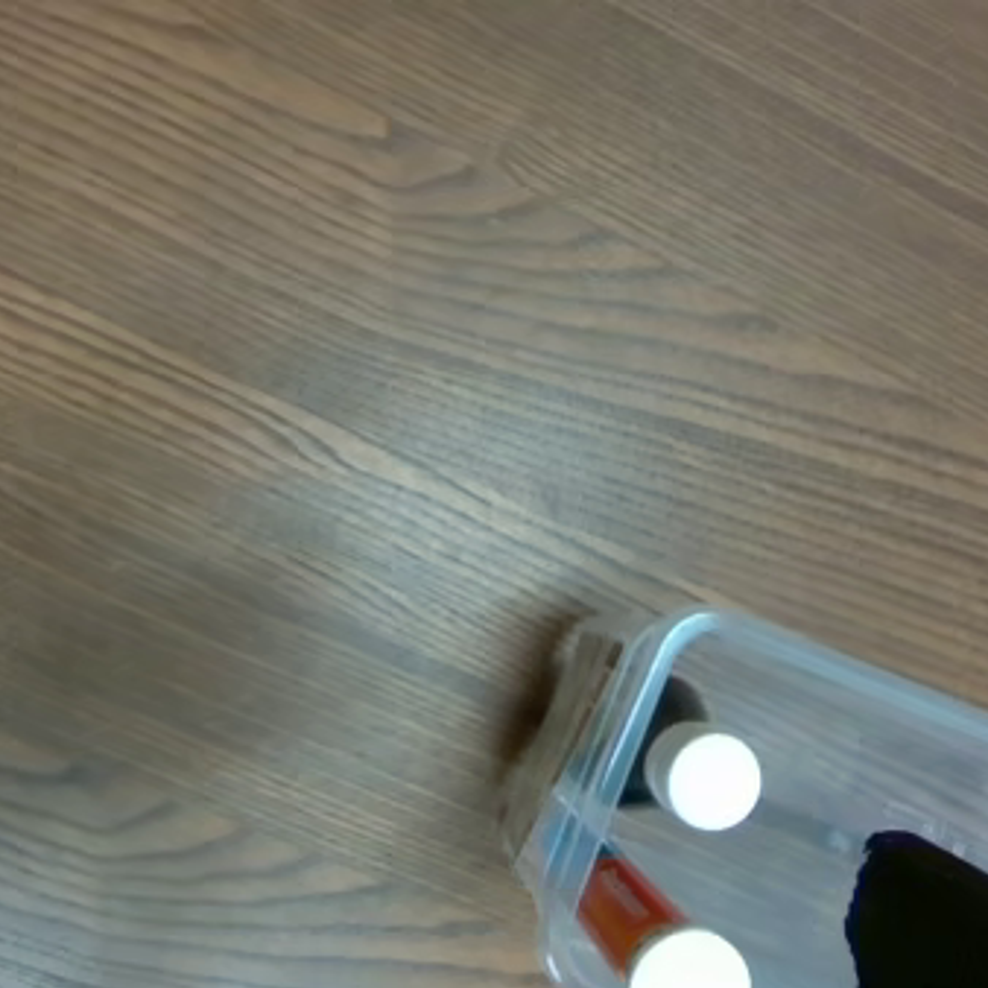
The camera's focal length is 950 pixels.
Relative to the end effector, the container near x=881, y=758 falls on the right.
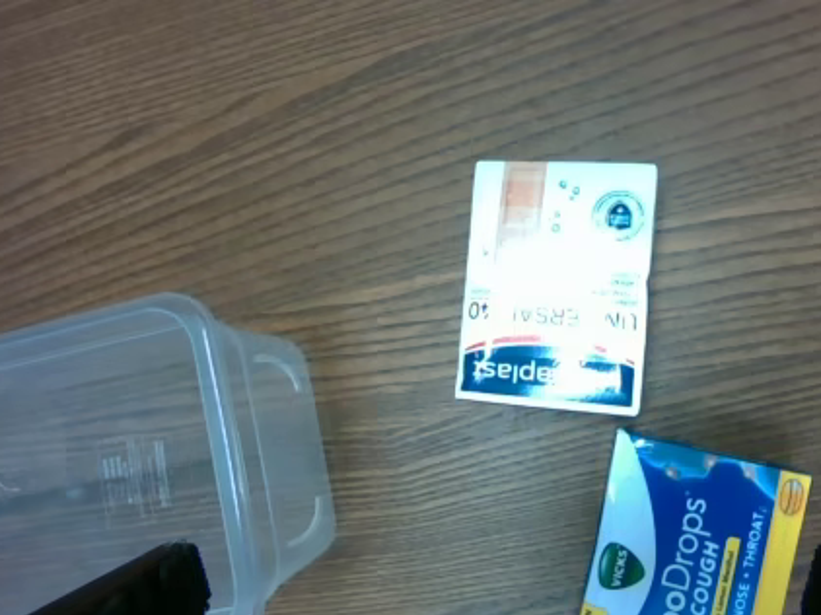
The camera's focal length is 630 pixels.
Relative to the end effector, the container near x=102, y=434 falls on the left.
